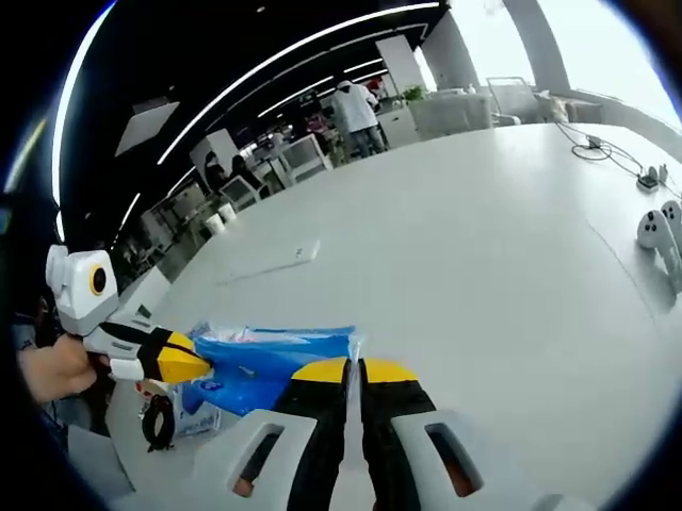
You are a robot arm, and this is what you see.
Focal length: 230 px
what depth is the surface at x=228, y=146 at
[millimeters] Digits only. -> 4248
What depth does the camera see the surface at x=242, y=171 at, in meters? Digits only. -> 2.529
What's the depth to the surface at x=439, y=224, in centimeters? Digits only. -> 32.2
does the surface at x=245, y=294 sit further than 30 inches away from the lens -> No
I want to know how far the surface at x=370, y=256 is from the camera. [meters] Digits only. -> 0.329
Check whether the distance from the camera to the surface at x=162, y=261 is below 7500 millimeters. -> Yes
